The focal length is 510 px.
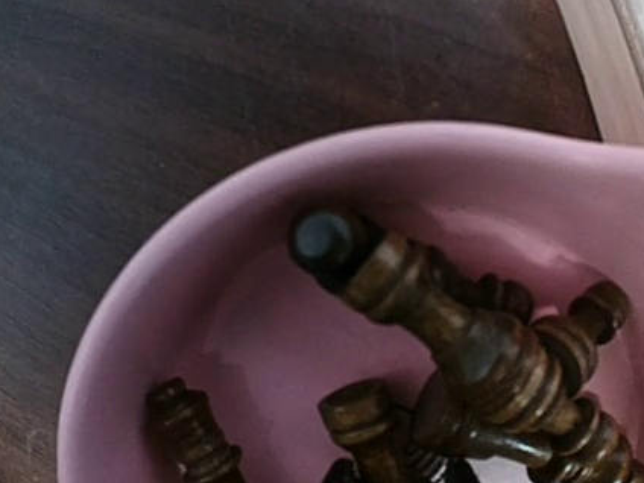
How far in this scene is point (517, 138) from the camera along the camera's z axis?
0.224ft

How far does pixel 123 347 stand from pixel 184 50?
70 millimetres

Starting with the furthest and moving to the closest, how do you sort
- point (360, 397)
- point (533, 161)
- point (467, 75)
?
1. point (467, 75)
2. point (360, 397)
3. point (533, 161)

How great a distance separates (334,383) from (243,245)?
35mm

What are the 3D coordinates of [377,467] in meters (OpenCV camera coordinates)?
(0.009, 0.041, 0.086)

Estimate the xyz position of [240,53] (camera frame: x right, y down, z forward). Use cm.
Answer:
(-2.0, -4.3, 11.2)

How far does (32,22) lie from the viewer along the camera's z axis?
0.114 meters

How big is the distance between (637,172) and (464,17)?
6.7cm

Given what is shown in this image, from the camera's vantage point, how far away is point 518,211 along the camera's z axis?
89mm

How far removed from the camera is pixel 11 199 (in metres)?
0.114

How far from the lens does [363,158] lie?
0.073 metres

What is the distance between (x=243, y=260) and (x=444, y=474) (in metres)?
0.055

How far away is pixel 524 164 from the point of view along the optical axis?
70 millimetres

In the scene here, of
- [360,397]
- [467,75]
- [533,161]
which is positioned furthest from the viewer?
[467,75]

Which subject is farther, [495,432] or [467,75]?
[467,75]

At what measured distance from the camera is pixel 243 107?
0.111 m

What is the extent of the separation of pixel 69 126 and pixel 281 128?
0.053 meters

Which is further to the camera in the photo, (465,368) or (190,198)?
(190,198)

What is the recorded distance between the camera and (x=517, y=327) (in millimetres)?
75

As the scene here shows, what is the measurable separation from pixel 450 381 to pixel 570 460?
0.031 meters

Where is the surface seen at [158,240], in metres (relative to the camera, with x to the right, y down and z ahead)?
(-0.024, 0.000, 0.072)

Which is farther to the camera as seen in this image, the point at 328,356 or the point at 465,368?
the point at 328,356

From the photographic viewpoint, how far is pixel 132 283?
0.072m
